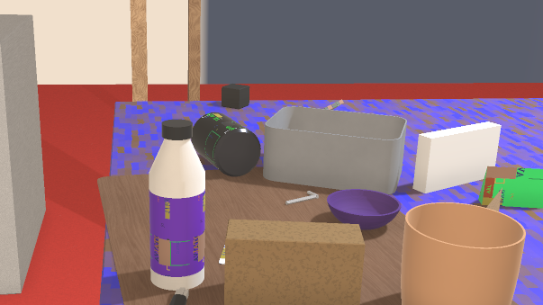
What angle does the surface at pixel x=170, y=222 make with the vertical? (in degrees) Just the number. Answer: 0
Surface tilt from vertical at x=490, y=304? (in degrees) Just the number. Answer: 4
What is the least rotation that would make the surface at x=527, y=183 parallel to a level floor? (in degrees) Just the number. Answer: 90
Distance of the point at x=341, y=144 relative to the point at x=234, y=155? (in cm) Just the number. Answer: 15.8
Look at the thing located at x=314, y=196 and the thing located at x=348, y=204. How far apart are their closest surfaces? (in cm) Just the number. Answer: 5.6
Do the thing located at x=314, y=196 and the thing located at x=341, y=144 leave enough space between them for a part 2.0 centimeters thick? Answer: yep
